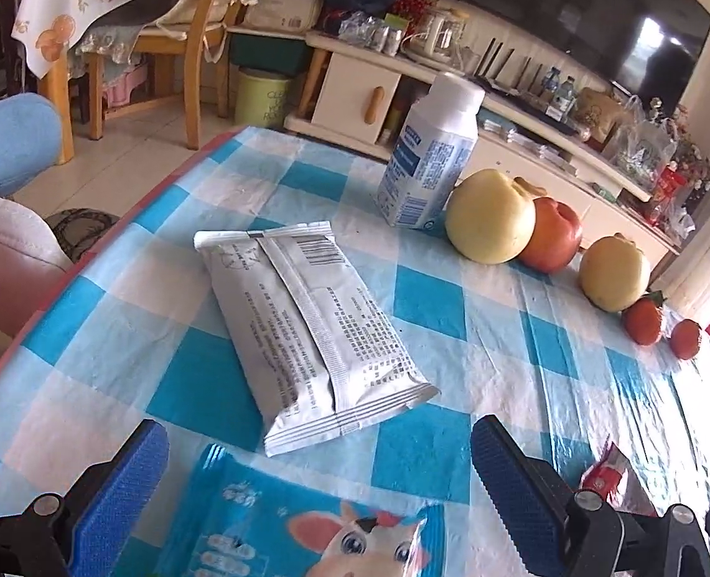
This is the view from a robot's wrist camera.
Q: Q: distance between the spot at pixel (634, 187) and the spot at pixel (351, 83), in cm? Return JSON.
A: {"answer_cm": 117.2}
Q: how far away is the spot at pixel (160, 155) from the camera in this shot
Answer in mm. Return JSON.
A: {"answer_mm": 1130}
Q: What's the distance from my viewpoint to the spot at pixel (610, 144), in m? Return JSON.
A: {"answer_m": 1.251}
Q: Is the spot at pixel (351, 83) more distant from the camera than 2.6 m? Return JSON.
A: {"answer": false}
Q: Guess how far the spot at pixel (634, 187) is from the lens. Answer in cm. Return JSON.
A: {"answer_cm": 121.2}
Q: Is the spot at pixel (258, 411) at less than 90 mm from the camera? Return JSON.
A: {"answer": false}
